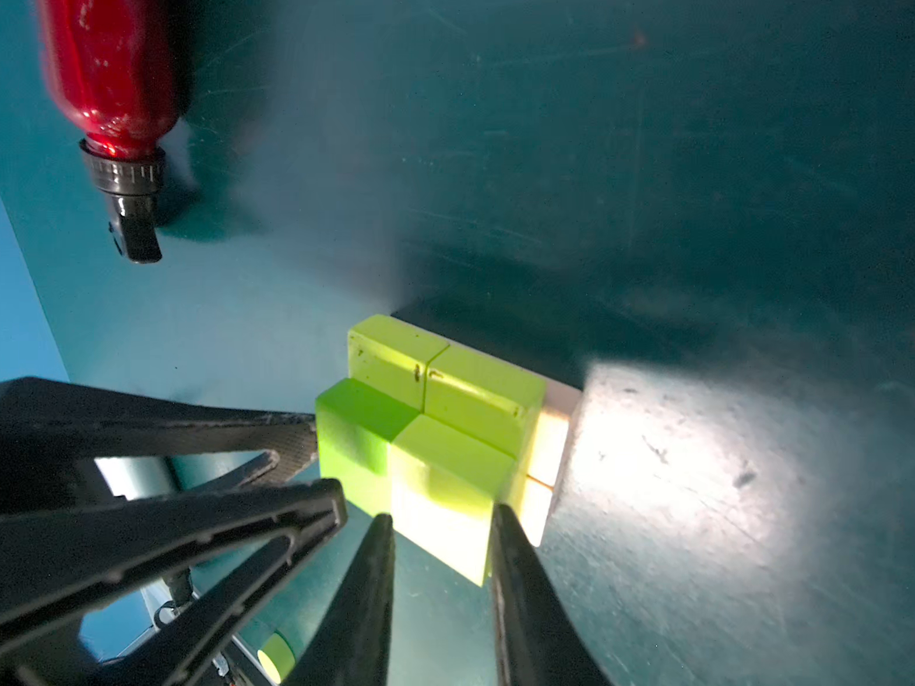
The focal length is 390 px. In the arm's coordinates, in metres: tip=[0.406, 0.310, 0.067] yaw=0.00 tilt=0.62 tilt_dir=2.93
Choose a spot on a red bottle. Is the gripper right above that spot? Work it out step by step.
Red bottle: at (109, 63)
Where the gripper would land: (447, 508)
Offset right in the image ~ -0.156 m
Offset up in the image ~ 0.110 m
Image right, in the arm's axes = (cos(yaw), sin(yaw)) = (cos(0.00), sin(0.00)) = (1.000, 0.000)
Image up, in the arm's axes = (-sin(yaw), cos(yaw)) = (0.000, 1.000)
Move = offset right * image right + offset up * image up = -0.156 * (1.000, 0.000) + 0.110 * (0.000, 1.000) = (-0.156, 0.110) m
Goal = tip + move = (0.406, 0.310) + (-0.156, 0.110) = (0.250, 0.420) m
Distance to move = sqrt((-0.156)**2 + 0.110**2) = 0.191 m
Lined up (within 0.02 m)? 0.191 >= 0.02, so no
